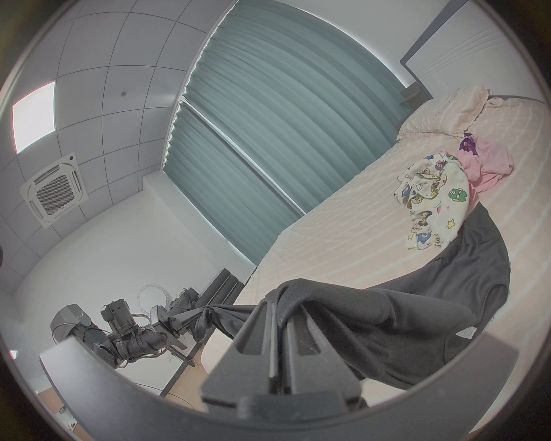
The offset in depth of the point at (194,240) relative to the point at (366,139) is 4.2 feet.
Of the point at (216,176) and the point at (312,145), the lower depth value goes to the point at (312,145).
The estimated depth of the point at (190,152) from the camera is 7.0 feet.
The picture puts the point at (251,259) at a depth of 9.5 feet.
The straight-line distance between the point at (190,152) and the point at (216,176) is 2.1 feet.
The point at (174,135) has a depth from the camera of 6.8 feet.
